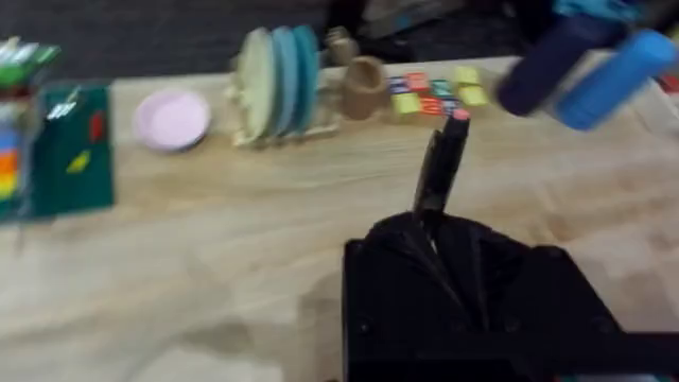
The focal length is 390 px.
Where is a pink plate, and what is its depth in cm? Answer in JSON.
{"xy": [173, 120], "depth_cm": 45.8}
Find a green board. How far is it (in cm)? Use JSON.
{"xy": [68, 149], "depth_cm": 42.4}
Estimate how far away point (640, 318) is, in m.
0.48
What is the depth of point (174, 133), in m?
0.45
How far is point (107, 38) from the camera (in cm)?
153.9
